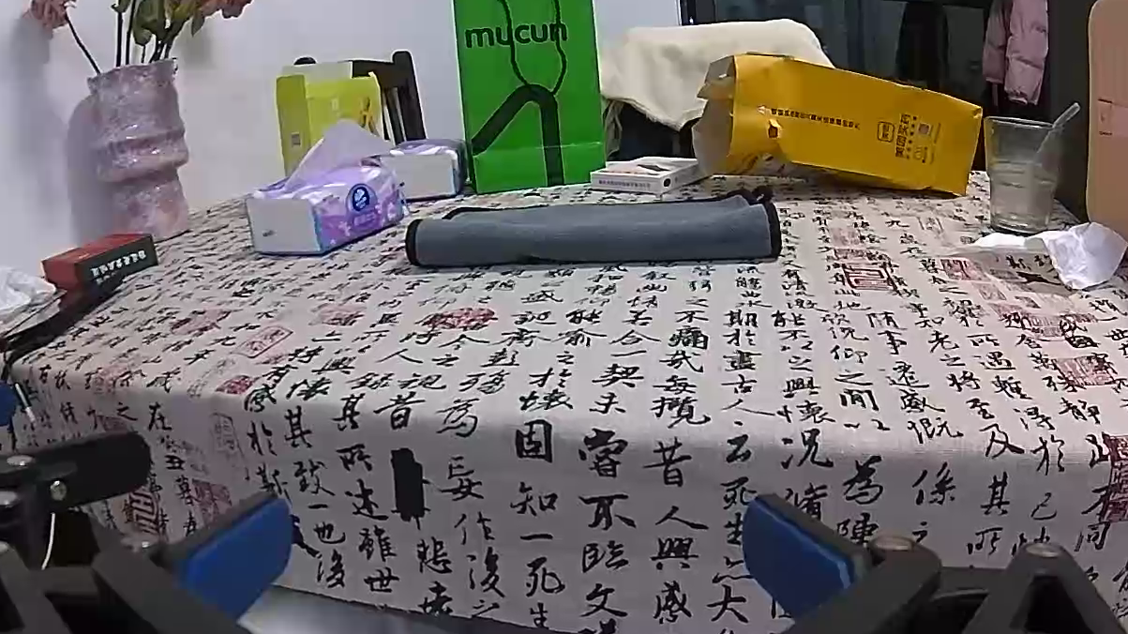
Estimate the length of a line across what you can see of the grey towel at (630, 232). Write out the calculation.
Real size ≈ 28.9 cm
Edges: (406, 248), (778, 223)
Size in the image = √((778 - 406)² + (248 - 223)²) = 373 px
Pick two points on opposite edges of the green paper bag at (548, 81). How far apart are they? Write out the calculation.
Real size ≈ 17.4 cm
Edges: (460, 89), (597, 77)
Size in the image = √((597 - 460)² + (89 - 77)²) = 138 px
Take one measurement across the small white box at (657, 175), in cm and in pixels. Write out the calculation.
Real size ≈ 12.9 cm
Edges: (595, 171), (700, 178)
Size in the image = √((700 - 595)² + (178 - 171)²) = 105 px
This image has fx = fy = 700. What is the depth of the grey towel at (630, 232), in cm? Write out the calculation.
Distance from the camera = focal length · real size / size in the image = 700 · 28.9 / 373 = 54.2 cm
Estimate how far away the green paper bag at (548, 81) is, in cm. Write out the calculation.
Distance from the camera = focal length · real size / size in the image = 700 · 17.4 / 138 = 88.3 cm
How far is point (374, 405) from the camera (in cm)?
33.6
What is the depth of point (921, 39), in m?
2.858
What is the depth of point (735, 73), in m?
0.642
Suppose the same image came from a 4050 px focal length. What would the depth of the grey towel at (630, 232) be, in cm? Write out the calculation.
Distance from the camera = focal length · real size / size in the image = 4050 · 28.9 / 373 = 313.8 cm
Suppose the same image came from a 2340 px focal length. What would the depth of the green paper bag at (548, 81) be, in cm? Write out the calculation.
Distance from the camera = focal length · real size / size in the image = 2340 · 17.4 / 138 = 295.0 cm
